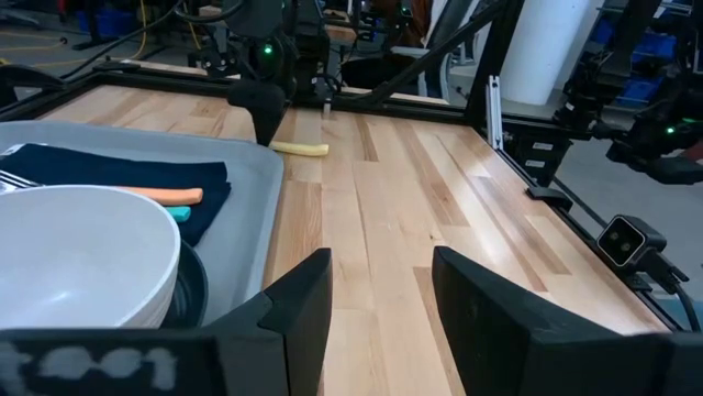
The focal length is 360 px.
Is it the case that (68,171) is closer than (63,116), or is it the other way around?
(68,171)

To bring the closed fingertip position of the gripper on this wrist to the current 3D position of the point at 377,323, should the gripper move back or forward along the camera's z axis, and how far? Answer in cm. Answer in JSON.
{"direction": "forward", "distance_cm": 18.0}

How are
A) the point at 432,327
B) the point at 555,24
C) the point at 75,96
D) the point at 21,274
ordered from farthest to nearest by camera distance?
1. the point at 555,24
2. the point at 75,96
3. the point at 432,327
4. the point at 21,274

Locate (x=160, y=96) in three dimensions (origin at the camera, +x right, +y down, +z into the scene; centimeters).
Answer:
(-34.6, -18.9, 63.3)

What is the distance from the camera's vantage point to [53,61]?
294.3cm

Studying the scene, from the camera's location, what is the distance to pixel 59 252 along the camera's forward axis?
0.790ft

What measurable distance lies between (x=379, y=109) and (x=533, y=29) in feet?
10.67

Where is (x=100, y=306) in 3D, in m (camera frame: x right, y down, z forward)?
(-0.173, 0.072, 0.241)

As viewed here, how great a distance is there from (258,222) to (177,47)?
3916 mm

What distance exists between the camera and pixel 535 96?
351.0cm

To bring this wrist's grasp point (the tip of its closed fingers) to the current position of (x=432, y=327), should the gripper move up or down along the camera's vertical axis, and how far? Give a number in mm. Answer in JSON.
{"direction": "down", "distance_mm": 85}

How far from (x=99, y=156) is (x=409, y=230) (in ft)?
1.21

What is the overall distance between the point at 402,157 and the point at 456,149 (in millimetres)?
124

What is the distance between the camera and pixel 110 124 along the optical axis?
0.51m

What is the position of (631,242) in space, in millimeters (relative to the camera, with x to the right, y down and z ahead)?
(292, 43, 371)

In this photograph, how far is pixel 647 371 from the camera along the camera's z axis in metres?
0.04

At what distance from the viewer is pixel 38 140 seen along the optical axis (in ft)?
1.41

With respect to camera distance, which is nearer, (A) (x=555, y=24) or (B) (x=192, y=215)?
(B) (x=192, y=215)

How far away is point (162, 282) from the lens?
18.7cm

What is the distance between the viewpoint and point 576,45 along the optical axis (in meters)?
3.40

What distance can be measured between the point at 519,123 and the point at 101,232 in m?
0.75

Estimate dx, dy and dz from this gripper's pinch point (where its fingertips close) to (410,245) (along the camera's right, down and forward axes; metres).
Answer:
(0.050, 0.028, 0.273)

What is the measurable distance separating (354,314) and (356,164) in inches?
10.72

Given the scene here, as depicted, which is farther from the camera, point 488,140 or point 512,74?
point 512,74

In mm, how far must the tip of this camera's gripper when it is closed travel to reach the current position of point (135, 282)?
209

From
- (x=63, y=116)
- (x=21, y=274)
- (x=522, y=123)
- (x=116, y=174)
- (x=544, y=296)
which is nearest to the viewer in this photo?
(x=21, y=274)

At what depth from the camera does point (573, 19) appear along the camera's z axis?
3135 millimetres
